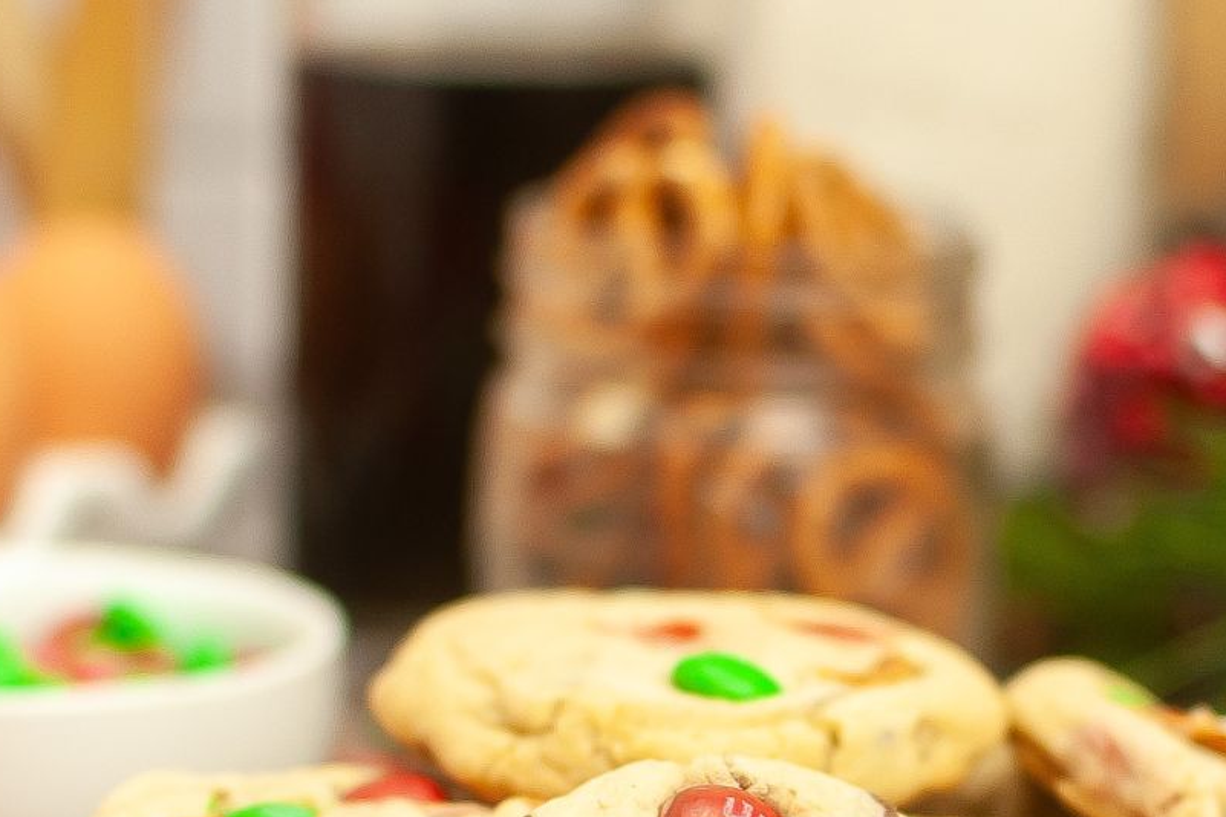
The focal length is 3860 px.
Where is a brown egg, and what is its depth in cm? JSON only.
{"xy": [104, 334], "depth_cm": 64.6}
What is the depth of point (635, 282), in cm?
56.9
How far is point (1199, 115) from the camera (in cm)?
73.7
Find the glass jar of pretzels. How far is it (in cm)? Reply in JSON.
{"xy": [732, 383], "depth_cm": 57.1}
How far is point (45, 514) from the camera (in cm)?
60.8
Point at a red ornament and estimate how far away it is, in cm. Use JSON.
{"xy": [1164, 355], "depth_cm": 62.6}
